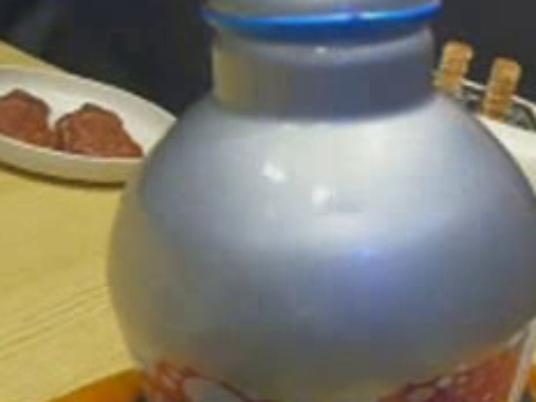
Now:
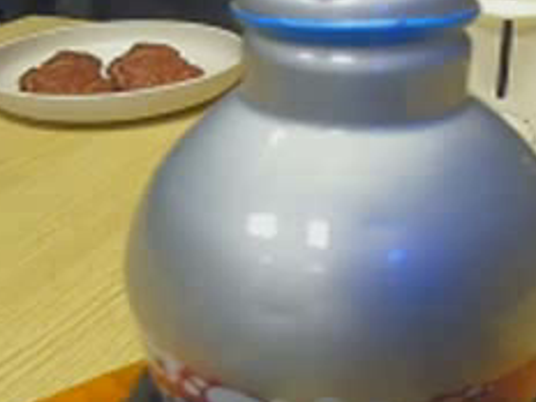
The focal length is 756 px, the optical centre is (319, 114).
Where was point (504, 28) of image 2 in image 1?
hidden
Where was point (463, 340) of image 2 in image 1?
moved
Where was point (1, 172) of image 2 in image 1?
out of view
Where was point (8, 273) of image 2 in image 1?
out of view
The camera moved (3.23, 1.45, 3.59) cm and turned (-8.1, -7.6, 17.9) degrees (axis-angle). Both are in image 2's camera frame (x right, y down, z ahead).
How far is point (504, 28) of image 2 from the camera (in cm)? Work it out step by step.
In image 1: hidden, so can't triangulate
Estimated depth ≈ 39.4 cm
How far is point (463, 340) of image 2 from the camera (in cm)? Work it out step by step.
In image 1: it moved, so can't triangulate
Estimated depth ≈ 9.1 cm
